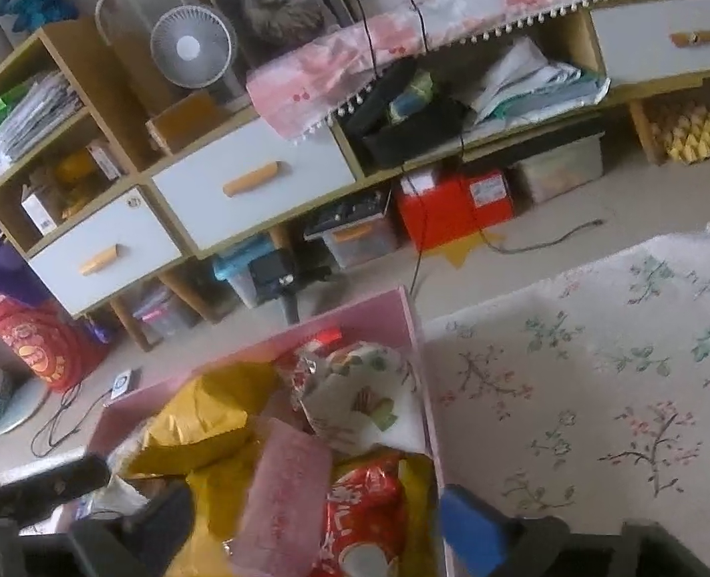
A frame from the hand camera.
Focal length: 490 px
**What's the camera depth reading for the surface at (613, 194) in millimeters?**
939mm

**Let me know the depth of the surface at (240, 272). I need it in millimeters.**
1087mm

**How far is the surface at (431, 345) from where the picture was taken in millimeters?**
321mm

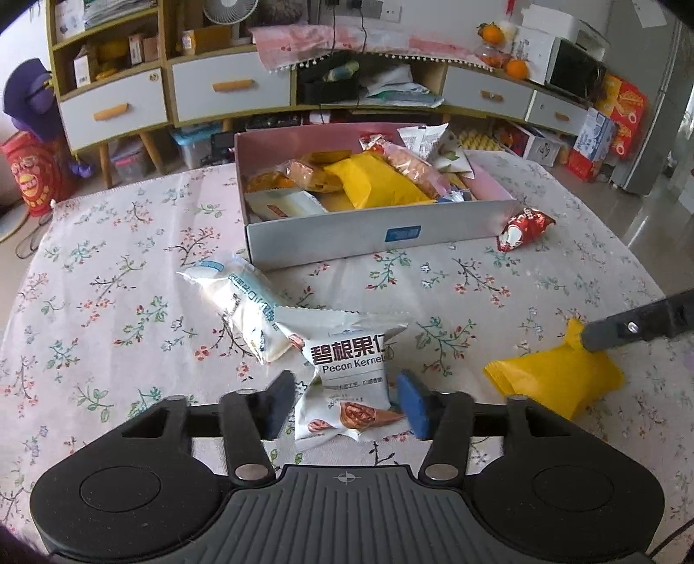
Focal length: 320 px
**What's the camera depth reading for the surface at (353, 462) in millimeters?**
165mm

**Let me know the depth of the surface at (456, 124). I need it in millimeters.**
1259mm

**How far is the surface at (165, 446) from where the picture was taken in millimeters?**
63mm

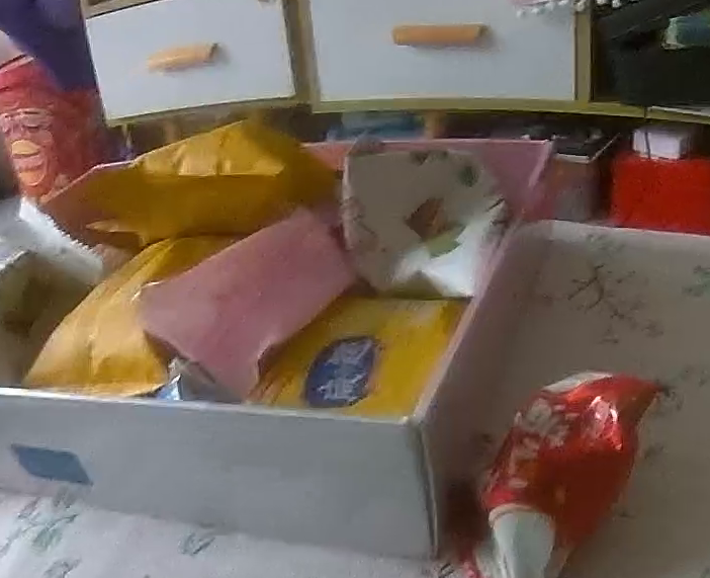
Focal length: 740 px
**What's the camera depth reading for the surface at (481, 60) in millimeters?**
966mm

**Let me know the depth of the surface at (223, 297). I need it in millimeters.**
220mm

**How far is the surface at (372, 327) from where the picture was taken in millimeters?**
238mm

